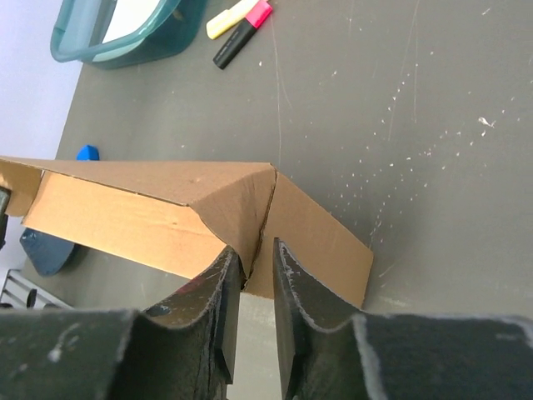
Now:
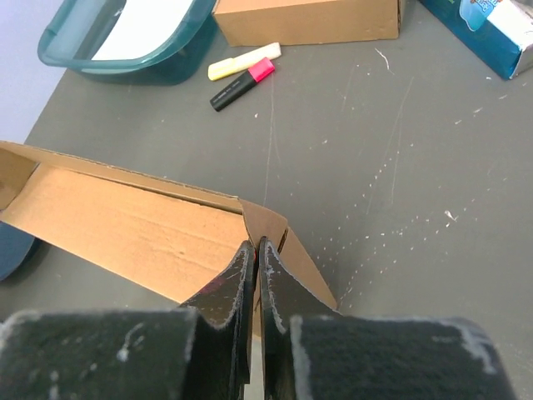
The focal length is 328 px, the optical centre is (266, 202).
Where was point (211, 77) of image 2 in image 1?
[210, 36]
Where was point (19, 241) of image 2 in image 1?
hidden
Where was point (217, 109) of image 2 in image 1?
[222, 67]
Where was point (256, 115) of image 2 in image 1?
[260, 63]
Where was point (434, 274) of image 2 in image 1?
[472, 191]
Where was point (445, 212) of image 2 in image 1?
[479, 119]
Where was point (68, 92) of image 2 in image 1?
[88, 86]
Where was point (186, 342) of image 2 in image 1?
on the gripper
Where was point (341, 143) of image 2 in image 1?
[351, 71]
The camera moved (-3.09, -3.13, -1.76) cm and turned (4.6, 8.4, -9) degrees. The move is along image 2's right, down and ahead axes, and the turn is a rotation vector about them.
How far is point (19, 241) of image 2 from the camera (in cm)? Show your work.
In image 1: hidden, so can't triangulate
Depth ≈ 52.8 cm
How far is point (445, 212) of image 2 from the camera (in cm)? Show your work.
In image 1: (479, 119)
Lens distortion: small
Corrected for the turn = (479, 119) rotated by (-4.6, -8.4, 9) degrees = (421, 179)
Parallax in y = 179 - 212 = -33 px
Pixels from centre = 179 - 202 = -23 px
Depth = (focal length · move down - pixels from centre · move ahead) / parallax = (328 · (-3.13) - (-23) · (-1.76)) / (-33) = (-1026.64 - 40.48) / (-33) = -1067.12 / (-33) = 32.3 cm
